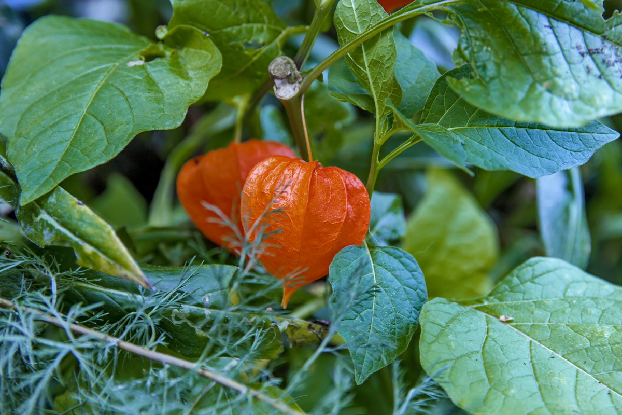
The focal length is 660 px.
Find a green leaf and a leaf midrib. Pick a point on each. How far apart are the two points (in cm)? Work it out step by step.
Green leaf: at (188, 315), depth ≈ 23.6 cm
Leaf midrib: at (82, 118), depth ≈ 23.8 cm
Difference in the image plane ≈ 8.1 cm
Depth difference = 23.8 - 23.6 = 0.2 cm
Straight-line distance = sqrt(difference in the image plane^2 + depth difference^2) = sqrt(8.1^2 + 0.2^2) = 8.1 cm
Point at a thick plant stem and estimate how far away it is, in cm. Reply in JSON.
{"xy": [297, 124], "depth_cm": 27.0}
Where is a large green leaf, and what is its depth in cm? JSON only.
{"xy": [500, 135], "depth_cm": 23.2}
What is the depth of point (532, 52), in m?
0.214
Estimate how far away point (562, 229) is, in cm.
36.9
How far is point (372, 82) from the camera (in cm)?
24.0
